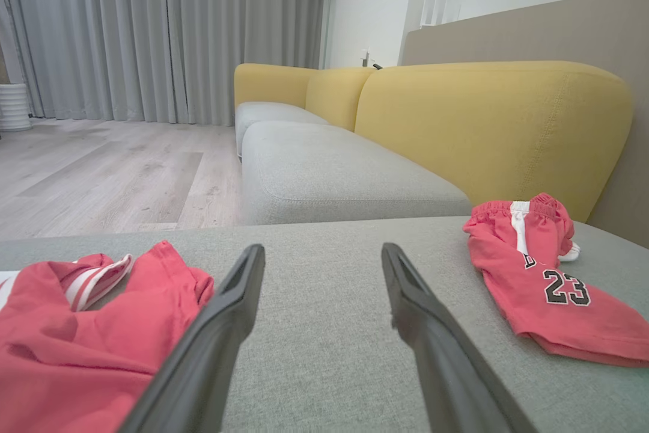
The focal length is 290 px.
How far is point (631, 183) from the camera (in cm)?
69.4
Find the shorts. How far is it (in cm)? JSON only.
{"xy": [543, 289], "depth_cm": 25.2}
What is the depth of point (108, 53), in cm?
266.4
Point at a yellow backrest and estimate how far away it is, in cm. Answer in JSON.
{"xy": [495, 126], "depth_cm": 74.3}
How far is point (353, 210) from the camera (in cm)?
65.4
